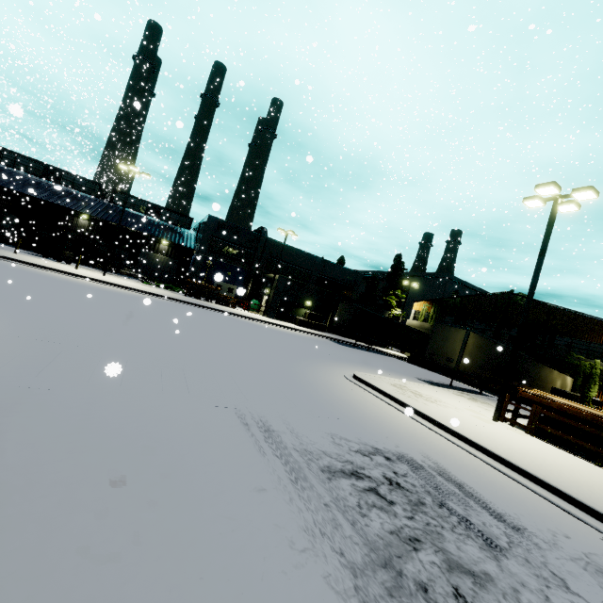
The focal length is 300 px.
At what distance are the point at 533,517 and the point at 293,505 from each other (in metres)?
5.03

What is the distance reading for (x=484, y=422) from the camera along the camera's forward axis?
11.8 metres

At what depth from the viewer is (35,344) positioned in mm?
7176

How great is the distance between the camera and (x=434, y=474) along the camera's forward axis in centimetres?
641

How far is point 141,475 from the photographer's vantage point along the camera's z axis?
3828 millimetres

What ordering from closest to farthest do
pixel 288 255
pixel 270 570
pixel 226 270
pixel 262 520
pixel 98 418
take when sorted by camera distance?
pixel 270 570, pixel 262 520, pixel 98 418, pixel 226 270, pixel 288 255

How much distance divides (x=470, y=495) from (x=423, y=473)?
887 mm

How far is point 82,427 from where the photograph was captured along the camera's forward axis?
4.47m

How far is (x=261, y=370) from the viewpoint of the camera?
10.9 metres

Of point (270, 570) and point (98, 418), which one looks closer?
point (270, 570)

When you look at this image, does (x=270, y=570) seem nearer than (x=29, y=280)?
Yes

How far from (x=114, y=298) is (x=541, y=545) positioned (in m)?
20.1

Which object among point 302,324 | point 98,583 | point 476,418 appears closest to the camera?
point 98,583

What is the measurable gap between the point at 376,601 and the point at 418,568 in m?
0.93

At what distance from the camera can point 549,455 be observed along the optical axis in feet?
31.6

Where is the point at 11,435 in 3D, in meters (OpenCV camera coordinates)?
(-3.71, 1.72, 3.86)

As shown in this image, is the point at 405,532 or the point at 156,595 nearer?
the point at 156,595

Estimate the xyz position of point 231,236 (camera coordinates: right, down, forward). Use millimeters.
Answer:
(-9058, -8450, 38906)

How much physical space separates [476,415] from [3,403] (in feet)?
48.7

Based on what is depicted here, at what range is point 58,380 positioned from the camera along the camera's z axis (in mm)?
5742

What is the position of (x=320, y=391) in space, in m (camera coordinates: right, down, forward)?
(0.66, 3.09, 10.36)

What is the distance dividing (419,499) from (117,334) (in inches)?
390

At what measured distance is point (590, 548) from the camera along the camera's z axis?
523cm
